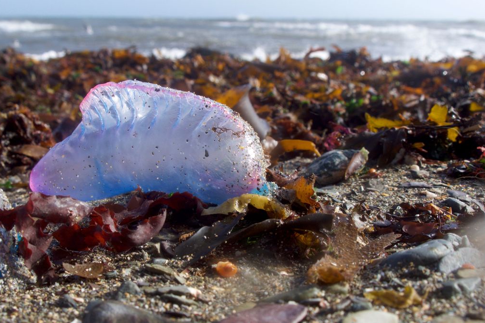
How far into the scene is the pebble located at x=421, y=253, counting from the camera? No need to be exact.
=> 16 inches
